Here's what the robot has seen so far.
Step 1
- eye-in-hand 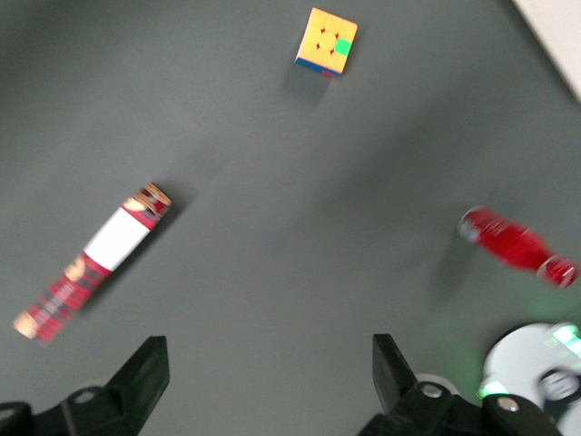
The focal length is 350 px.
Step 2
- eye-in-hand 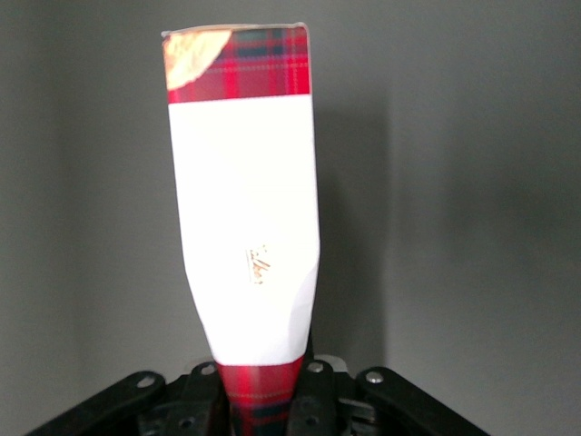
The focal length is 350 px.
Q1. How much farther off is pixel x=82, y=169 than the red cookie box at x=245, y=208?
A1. roughly 14.0cm

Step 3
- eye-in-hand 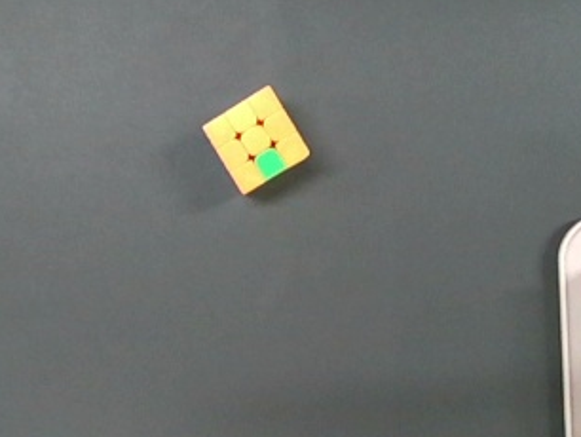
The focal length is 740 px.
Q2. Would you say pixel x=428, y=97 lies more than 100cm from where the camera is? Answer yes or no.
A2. no

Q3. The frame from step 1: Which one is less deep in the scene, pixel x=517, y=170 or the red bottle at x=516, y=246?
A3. the red bottle at x=516, y=246

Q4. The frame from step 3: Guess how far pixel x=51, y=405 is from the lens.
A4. roughly 57.5cm

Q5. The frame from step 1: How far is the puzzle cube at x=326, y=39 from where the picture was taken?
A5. roughly 42.5cm

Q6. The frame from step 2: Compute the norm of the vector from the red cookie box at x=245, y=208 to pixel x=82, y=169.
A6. roughly 19.5cm

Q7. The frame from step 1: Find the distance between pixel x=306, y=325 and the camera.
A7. roughly 58.7cm

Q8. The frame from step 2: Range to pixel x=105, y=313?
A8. roughly 25.2cm

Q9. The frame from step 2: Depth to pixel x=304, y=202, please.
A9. roughly 10.3cm

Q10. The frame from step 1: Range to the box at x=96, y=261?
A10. roughly 43.6cm

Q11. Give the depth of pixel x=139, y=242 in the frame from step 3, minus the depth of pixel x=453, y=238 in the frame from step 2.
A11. 37.2cm

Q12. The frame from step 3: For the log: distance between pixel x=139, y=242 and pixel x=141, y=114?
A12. roughly 9.9cm

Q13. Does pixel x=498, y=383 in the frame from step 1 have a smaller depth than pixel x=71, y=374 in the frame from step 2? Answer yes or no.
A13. no

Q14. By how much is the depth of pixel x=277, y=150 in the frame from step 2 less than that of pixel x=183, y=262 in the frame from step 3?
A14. 47.7cm

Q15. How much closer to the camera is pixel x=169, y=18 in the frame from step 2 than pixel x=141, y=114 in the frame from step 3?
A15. 35.2cm

